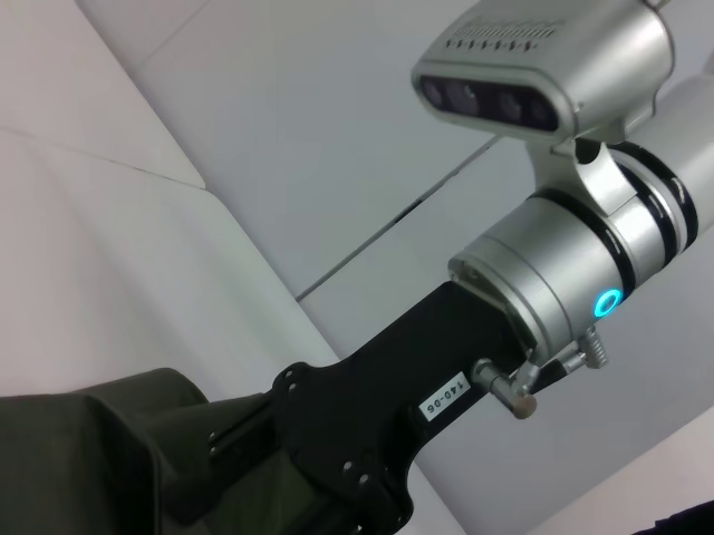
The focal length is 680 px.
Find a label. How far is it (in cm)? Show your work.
Location: (452, 390)
Endpoints: (423, 414), (465, 380)
Size in the image = √((465 - 423)² + (414 - 380)²) = 54 px
Physical size ≈ 2.2 cm
Depth = focal length · physical size / size in the image = 680 · 2.2 / 54 = 27.7 cm
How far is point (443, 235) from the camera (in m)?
0.80
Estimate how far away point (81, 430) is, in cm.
32.3
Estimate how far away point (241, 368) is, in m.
0.57
